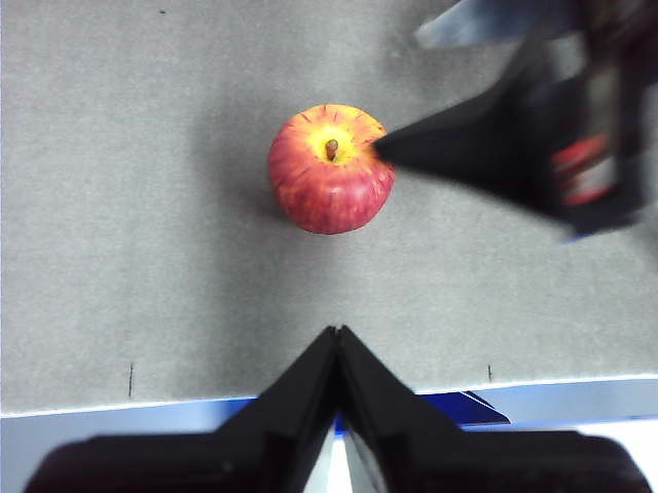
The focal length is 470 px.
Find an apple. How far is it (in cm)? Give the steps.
Location: (332, 182)
Edges: (317, 106), (344, 231)
Size in pixels = √((344 − 317)² + (231 − 106)²) = 128 px
Actual size ≈ 7.0 cm
Distance = focal length × actual size / size in pixels = 470 × 7.0 / 128 = 25.7 cm
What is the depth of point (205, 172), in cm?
30.1
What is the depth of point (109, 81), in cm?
30.1
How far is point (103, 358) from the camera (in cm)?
26.6
